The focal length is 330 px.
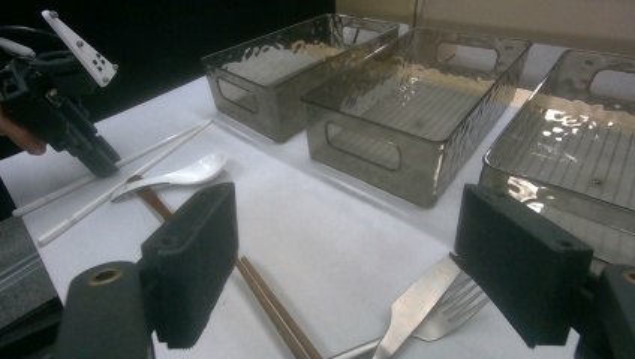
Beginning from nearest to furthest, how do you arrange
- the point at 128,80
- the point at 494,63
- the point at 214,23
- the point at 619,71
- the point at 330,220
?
1. the point at 330,220
2. the point at 619,71
3. the point at 494,63
4. the point at 128,80
5. the point at 214,23

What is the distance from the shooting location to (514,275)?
7.8cm

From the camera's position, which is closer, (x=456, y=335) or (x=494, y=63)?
(x=456, y=335)

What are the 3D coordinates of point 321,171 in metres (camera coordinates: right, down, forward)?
(0.005, -0.009, 0.359)

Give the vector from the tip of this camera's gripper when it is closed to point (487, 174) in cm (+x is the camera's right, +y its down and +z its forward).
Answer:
(11.4, -1.1, 12.1)

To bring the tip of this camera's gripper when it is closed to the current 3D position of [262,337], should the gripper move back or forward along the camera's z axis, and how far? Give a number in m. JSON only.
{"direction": "forward", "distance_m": 0.115}

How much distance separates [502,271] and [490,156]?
18.7cm

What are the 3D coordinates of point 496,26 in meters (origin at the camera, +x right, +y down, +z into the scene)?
(0.402, -0.345, 0.724)

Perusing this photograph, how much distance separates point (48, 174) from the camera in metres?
0.40

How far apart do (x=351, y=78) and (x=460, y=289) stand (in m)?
0.26

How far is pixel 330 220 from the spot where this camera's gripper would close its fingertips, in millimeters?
195

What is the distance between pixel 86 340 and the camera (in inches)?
1.73

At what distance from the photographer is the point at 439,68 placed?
0.47 meters

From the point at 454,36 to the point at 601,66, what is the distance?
16.8 centimetres

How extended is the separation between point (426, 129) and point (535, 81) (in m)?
0.21

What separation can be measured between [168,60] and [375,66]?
0.39 m

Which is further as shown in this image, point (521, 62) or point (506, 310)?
point (521, 62)

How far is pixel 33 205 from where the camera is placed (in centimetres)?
35.9

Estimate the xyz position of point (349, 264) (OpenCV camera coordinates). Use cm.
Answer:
(2.7, 6.9, 26.7)

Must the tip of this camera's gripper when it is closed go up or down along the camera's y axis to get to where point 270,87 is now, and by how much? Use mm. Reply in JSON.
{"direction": "up", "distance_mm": 108}

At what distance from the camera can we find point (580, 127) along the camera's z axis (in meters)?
0.37

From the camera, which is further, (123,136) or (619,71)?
(123,136)

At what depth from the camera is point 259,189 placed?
1.135 ft

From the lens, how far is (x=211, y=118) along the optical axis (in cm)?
46.7

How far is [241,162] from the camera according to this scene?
38.5cm

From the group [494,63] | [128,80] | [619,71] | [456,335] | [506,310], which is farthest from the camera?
[128,80]
